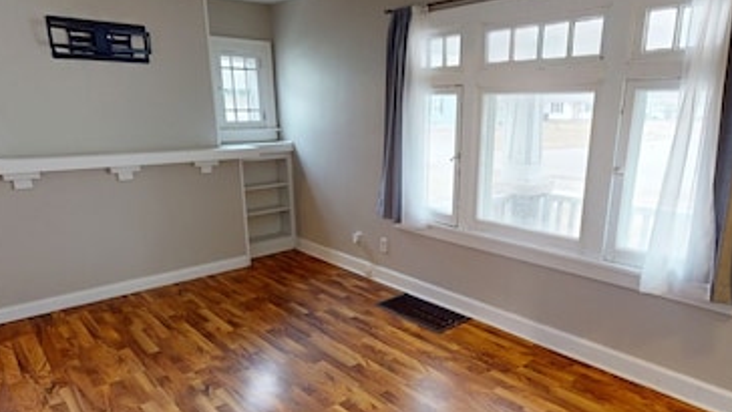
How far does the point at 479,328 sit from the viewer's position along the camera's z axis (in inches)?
121

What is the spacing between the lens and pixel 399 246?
3806 millimetres

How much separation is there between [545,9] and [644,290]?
1.58 metres

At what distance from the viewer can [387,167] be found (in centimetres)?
361

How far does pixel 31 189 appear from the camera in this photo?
11.4ft

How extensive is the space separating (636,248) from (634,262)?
7 centimetres

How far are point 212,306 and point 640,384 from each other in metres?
2.91

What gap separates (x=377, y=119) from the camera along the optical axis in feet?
12.5

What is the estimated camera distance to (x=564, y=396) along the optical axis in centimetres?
228

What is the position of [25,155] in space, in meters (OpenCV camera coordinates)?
(-2.29, -0.33, 3.46)

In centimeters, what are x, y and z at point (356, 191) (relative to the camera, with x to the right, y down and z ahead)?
(-5, -11, 414)

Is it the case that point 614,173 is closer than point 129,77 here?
Yes

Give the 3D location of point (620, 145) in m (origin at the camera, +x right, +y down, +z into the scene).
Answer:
(1.31, -0.30, 2.32)

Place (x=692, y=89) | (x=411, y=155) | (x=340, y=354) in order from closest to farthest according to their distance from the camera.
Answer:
(x=692, y=89), (x=340, y=354), (x=411, y=155)

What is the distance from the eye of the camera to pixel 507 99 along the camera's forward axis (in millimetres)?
2890

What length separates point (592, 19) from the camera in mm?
2400

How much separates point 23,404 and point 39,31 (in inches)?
94.8

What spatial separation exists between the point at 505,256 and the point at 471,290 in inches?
16.4

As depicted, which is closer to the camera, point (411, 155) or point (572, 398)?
point (572, 398)

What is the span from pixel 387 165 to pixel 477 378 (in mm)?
1737

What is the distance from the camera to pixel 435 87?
329 centimetres

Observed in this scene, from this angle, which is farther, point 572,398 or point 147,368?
point 147,368

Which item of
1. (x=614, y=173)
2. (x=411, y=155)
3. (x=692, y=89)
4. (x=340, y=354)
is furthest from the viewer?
(x=411, y=155)
